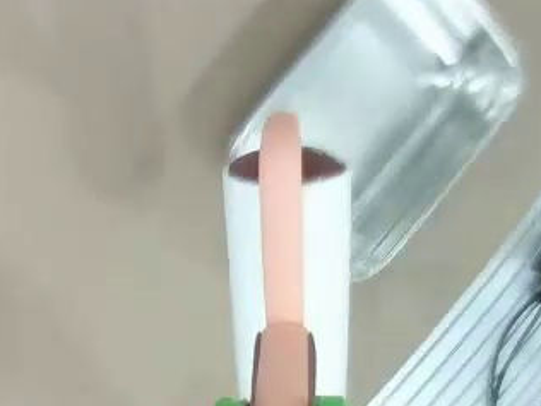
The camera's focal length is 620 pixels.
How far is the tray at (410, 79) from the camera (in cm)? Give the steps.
True size ≈ 12.3 cm
Edge pixels: (311, 45), (460, 171)
Size in pixels = sqrt((460 - 311)^2 + (171 - 45)^2) = 195 px
Distance = focal length * true size / size in pixels = 620 * 12.3 / 195 = 39.1 cm
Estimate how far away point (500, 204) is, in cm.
46.5
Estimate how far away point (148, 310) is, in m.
0.400
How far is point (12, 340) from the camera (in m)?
0.375
